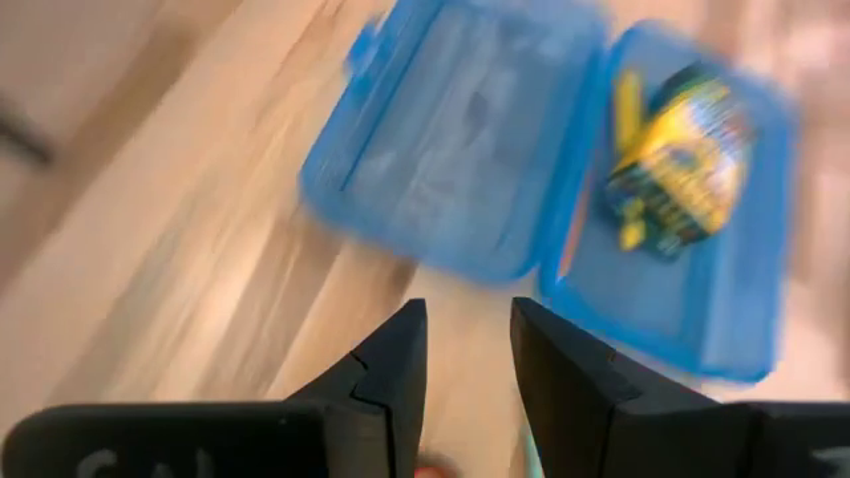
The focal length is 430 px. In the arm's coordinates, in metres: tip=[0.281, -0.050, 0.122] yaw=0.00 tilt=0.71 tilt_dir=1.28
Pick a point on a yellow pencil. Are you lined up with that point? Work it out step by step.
Yellow pencil: pixel (624, 98)
Going straight down, the gripper lands at: (389, 356)
Gap right in the picture ≈ 0.162 m
Gap up in the picture ≈ 0.179 m
Picture right, in the arm's axes = (cos(yaw), sin(yaw)) = (cos(0.00), sin(0.00)) = (1.000, 0.000)
Picture up, in the arm's axes = (-sin(yaw), cos(yaw)) = (0.000, 1.000)
Move = gap right · picture right + gap up · picture up = 0.162 · (1.000, 0.000) + 0.179 · (0.000, 1.000) = (0.162, 0.179) m
Target = tip + move = (0.281, -0.050) + (0.162, 0.179) = (0.443, 0.129) m
Length of the move = √(0.162² + 0.179²) = 0.241 m
Lined up (within 0.02 m)? 0.241 ≥ 0.02, so no
